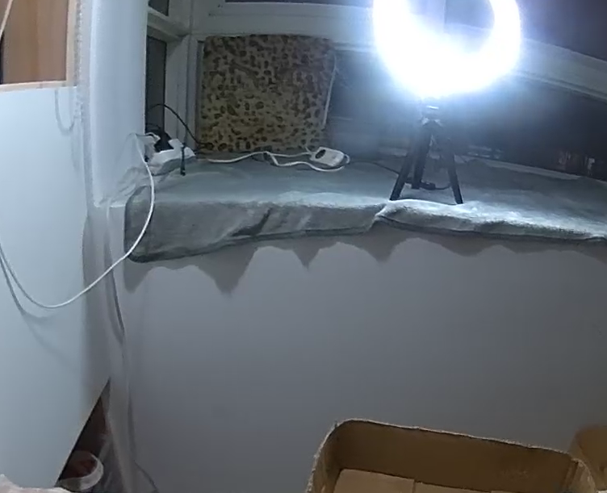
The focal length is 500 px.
lens-to-spot at x=74, y=191 distance (centimetres):
70.0
the spot at x=423, y=78 depth (from camera) (centimetres):
79.3
distance between the spot at x=320, y=123 and the spot at x=74, y=191 (centimetres):
81.3
